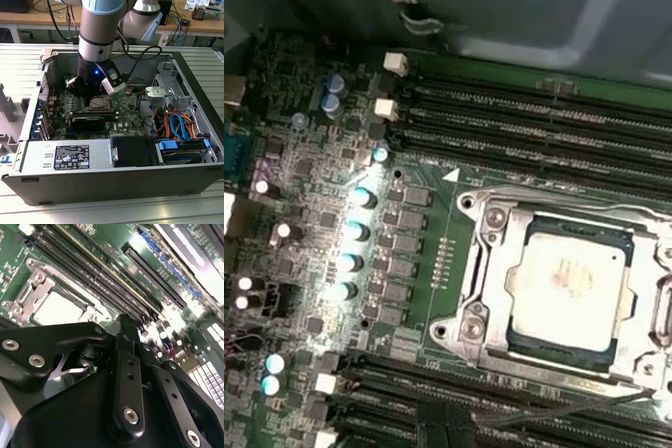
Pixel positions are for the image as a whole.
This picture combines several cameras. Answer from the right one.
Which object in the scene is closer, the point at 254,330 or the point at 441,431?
the point at 441,431

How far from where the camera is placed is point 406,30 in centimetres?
21.3

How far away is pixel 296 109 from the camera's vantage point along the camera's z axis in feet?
0.742

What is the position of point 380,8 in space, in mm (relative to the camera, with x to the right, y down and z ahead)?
(-27, -86, 197)

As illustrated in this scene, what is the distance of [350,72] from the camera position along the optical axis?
22.6 cm

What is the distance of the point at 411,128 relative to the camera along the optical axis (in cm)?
21.8

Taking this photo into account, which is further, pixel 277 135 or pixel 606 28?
pixel 277 135

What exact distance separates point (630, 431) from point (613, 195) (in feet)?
0.307

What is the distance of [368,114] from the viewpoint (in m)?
0.221

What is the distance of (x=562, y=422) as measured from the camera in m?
0.206

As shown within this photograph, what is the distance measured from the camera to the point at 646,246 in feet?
0.675

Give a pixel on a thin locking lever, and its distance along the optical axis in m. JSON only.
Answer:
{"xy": [579, 405], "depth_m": 0.206}

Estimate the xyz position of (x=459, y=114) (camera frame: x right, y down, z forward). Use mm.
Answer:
(5, -48, 219)

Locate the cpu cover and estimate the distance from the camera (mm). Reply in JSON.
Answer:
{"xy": [490, 285], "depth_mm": 209}

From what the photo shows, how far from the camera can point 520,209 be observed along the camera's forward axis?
0.210 meters

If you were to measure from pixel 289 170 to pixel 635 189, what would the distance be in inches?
5.87

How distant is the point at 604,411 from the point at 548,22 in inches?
6.01
